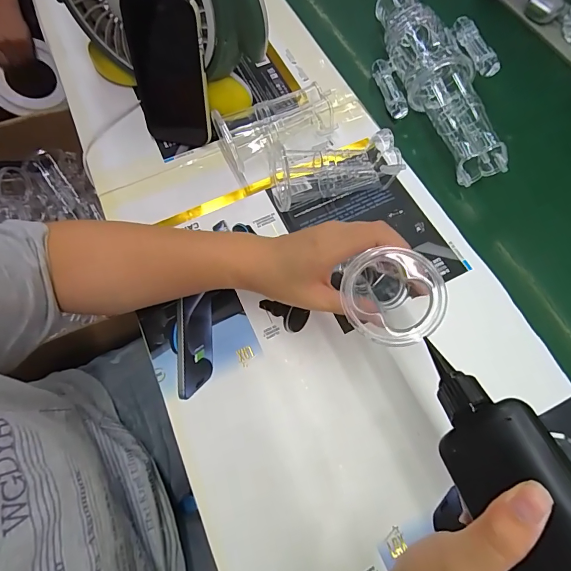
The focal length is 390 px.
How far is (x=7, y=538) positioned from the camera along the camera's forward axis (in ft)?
0.771

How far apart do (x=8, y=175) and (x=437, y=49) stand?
0.684m

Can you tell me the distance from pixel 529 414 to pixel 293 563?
0.222 meters

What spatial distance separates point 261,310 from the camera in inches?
15.07

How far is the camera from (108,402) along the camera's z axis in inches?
18.21

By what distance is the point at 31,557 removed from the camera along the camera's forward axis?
0.241 metres

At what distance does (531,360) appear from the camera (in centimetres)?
36.3

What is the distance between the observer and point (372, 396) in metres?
0.351

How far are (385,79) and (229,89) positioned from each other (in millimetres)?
204

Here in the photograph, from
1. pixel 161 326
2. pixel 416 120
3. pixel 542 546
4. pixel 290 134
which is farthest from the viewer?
pixel 416 120

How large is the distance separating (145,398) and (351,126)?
0.404 metres

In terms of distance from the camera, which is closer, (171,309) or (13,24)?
(171,309)

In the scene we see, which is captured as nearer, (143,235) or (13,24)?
(143,235)

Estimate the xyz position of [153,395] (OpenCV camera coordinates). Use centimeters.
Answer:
(-15.6, 12.8, 47.2)

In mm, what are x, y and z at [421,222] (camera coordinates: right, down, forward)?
(147, -70, 408)

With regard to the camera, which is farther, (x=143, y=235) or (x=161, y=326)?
(x=161, y=326)

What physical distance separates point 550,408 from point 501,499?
21.1 centimetres

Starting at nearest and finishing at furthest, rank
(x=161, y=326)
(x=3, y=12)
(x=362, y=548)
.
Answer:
(x=362, y=548)
(x=161, y=326)
(x=3, y=12)

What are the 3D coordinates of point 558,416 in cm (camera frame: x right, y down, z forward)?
(24.0, 11.2, 34.4)

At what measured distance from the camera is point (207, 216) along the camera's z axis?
16.55 inches

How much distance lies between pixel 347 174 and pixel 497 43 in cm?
38.8

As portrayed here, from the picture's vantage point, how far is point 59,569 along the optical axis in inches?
9.85

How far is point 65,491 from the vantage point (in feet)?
0.889
